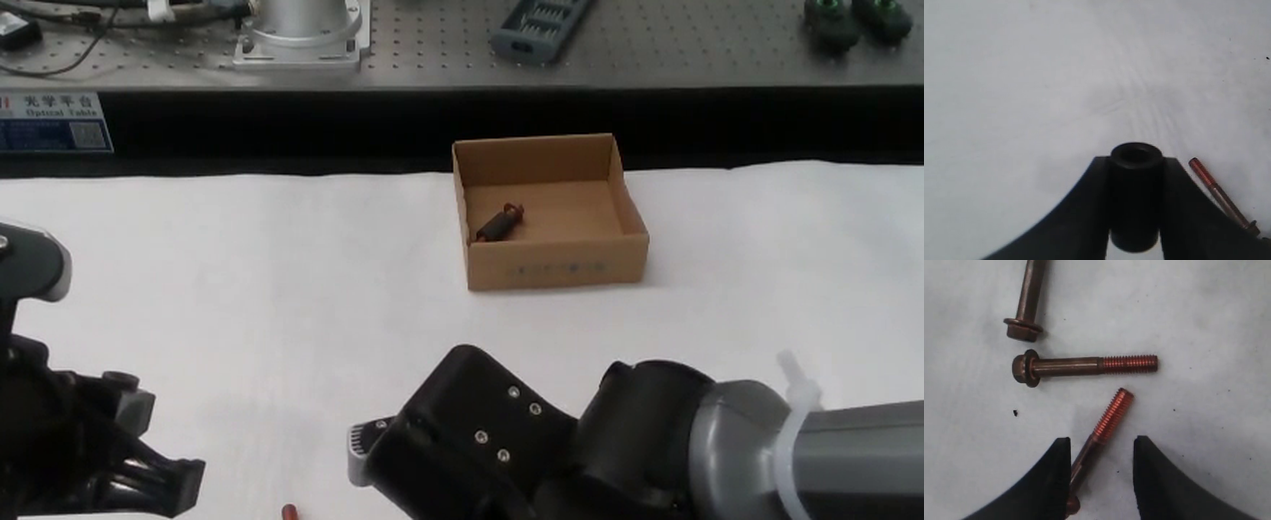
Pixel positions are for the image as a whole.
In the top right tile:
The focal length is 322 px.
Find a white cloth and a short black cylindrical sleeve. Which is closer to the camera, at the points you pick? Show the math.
White cloth: pixel (1055, 48), depth ≈ 34.4 cm
Short black cylindrical sleeve: pixel (1135, 209), depth ≈ 10.7 cm
Comparison: 10.7 < 34.4
Closer: short black cylindrical sleeve
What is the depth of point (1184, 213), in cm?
8.0
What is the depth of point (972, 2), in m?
0.376
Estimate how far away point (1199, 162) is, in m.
0.277
